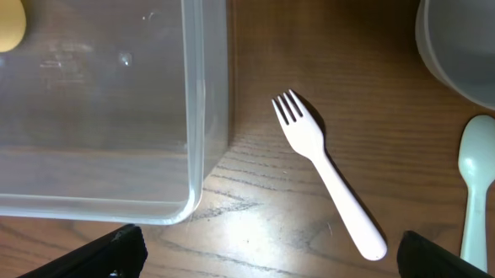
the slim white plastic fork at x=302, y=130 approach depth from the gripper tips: 128 mm
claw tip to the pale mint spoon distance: 192 mm
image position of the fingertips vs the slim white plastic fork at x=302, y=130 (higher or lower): lower
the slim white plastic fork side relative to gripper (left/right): right
